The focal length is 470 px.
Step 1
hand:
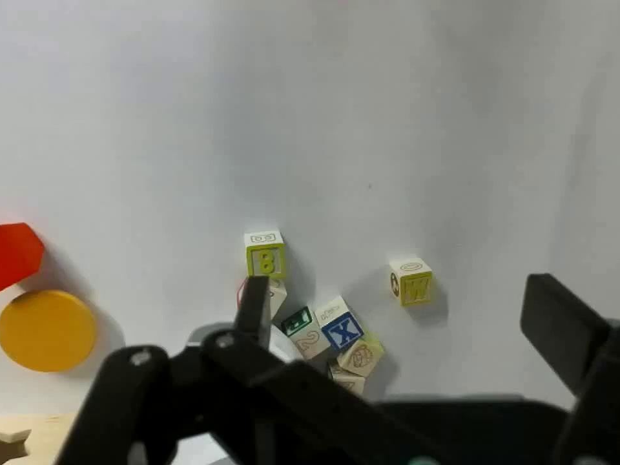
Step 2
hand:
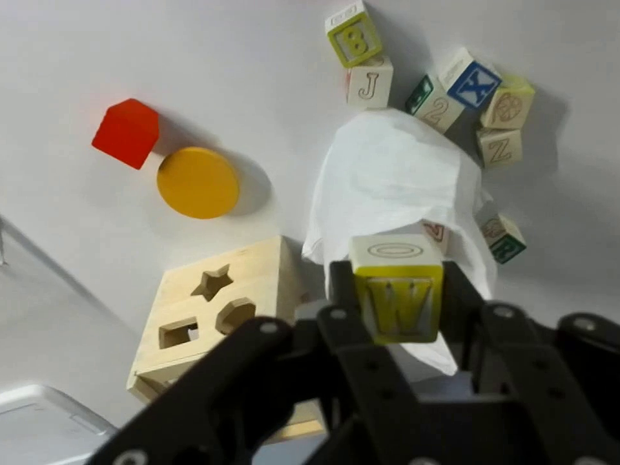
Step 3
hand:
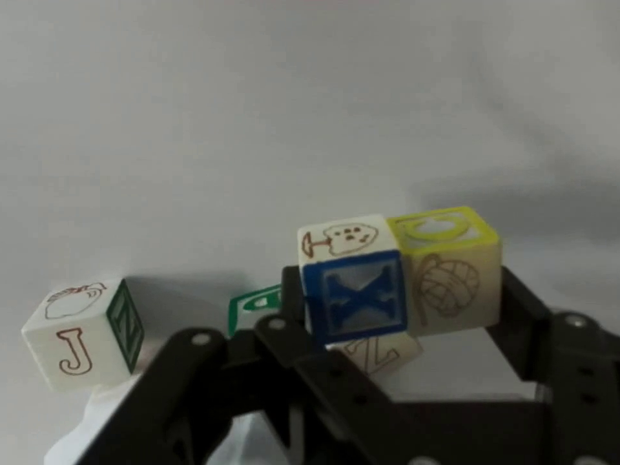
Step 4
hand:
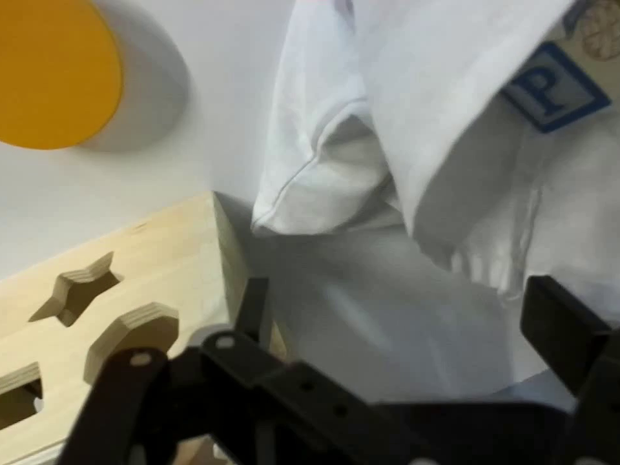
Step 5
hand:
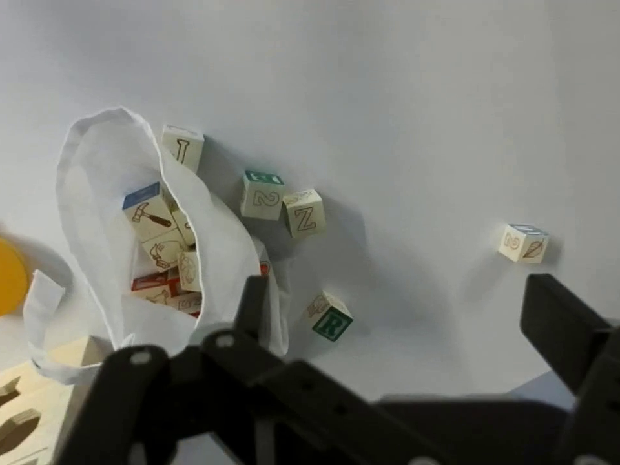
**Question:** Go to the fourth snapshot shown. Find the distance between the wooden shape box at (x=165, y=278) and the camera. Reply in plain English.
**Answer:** Close to 0.210 m.

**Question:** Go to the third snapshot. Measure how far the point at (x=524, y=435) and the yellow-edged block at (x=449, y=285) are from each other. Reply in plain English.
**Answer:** That's roughly 0.060 m.

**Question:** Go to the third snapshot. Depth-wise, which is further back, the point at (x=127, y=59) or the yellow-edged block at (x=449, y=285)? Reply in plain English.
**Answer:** The point at (x=127, y=59), I'd say.

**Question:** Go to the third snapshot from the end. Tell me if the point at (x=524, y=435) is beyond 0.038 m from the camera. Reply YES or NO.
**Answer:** YES

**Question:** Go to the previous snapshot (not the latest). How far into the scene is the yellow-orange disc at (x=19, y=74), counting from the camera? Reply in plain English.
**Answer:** Maybe 0.191 m.

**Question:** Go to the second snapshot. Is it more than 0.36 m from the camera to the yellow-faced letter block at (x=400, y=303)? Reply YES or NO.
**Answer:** NO

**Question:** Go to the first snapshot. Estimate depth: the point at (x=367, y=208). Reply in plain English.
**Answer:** Approximately 0.402 m.

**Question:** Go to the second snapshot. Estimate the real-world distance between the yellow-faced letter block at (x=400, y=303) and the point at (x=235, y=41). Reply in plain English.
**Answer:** Close to 0.275 m.

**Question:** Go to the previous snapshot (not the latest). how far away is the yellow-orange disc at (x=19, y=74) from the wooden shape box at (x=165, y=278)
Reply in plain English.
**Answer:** Roughly 0.101 m.

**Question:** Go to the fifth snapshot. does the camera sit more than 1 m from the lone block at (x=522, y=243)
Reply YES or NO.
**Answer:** NO

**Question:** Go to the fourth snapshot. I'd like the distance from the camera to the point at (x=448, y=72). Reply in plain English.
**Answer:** Roughly 0.121 m from the viewpoint.

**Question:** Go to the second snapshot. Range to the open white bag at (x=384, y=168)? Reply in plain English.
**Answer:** About 0.302 m from the camera.

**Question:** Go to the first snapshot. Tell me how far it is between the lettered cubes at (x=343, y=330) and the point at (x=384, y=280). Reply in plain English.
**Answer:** 0.059 m

